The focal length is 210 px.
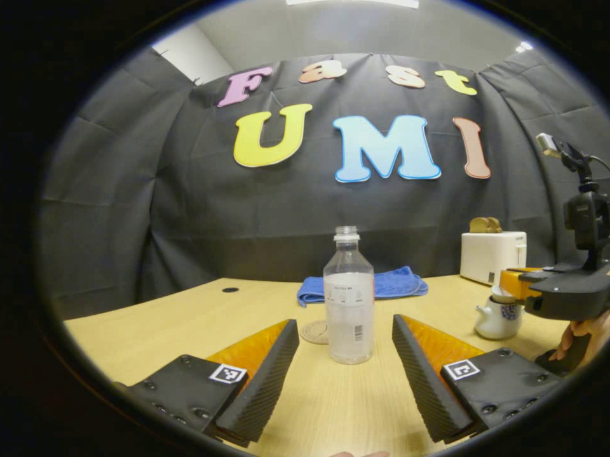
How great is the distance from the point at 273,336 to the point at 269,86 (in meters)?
1.16

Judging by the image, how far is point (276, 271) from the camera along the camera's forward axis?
72.9cm

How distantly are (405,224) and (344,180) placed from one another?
10.42 inches

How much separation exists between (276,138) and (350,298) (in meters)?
0.74

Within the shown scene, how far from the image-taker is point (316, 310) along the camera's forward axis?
0.44 m

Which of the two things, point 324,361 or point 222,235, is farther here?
point 222,235

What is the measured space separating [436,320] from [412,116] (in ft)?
2.66

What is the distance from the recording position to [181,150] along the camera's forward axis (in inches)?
32.16

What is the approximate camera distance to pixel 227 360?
81 millimetres

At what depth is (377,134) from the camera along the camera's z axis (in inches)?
25.07

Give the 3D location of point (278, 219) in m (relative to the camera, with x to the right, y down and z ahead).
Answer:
(-0.094, -0.037, 0.709)

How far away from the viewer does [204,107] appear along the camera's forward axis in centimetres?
86.3

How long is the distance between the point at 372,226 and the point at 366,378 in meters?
0.53

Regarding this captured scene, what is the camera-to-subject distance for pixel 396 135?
0.62 meters

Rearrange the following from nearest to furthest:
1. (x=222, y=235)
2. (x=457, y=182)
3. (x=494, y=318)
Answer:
(x=494, y=318) < (x=457, y=182) < (x=222, y=235)

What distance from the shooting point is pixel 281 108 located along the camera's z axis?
751 millimetres

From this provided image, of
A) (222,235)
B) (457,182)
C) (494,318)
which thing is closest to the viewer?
(494,318)

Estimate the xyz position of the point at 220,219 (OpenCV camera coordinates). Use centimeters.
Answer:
(-33.8, -3.9, 75.5)

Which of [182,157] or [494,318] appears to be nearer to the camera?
[494,318]

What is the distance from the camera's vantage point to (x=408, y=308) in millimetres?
386

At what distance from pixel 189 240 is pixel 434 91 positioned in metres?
1.36

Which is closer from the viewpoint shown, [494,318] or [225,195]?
[494,318]

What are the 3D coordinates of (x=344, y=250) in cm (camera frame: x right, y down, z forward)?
(4.6, 2.9, 23.4)
